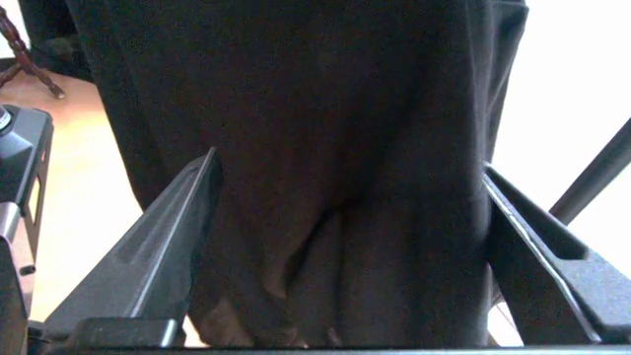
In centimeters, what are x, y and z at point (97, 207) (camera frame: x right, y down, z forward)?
(-90.3, 12.1, 131.0)

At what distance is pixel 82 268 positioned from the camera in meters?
1.119

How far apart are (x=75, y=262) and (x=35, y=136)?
35.91 inches

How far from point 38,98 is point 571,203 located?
249.2cm

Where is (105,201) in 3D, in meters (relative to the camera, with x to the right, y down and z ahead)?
(-0.883, 0.097, 1.331)

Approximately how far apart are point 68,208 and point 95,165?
25.6cm

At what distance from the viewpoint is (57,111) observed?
5.794ft

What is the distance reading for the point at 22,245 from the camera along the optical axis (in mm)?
361

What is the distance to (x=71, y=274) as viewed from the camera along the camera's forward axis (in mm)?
1105

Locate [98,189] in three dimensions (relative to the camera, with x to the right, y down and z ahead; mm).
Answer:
(-945, 49, 1378)

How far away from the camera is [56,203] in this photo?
1319 mm

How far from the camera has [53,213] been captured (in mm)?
1287

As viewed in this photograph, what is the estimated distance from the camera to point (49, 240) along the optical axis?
120.0 cm

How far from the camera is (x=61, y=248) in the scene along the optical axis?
3.854 feet

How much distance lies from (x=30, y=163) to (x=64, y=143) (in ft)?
4.838

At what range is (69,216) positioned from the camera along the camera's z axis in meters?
1.277
